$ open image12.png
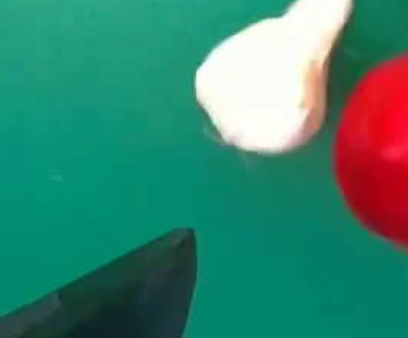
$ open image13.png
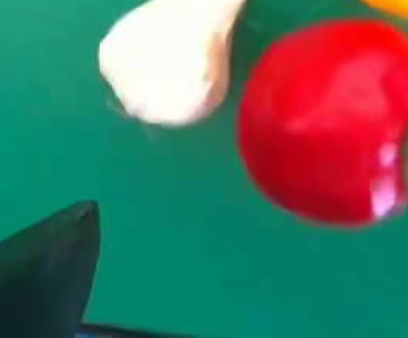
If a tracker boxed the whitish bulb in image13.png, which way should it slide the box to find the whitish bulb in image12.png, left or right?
right
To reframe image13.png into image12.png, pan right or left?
left
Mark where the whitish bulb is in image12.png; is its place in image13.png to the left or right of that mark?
left
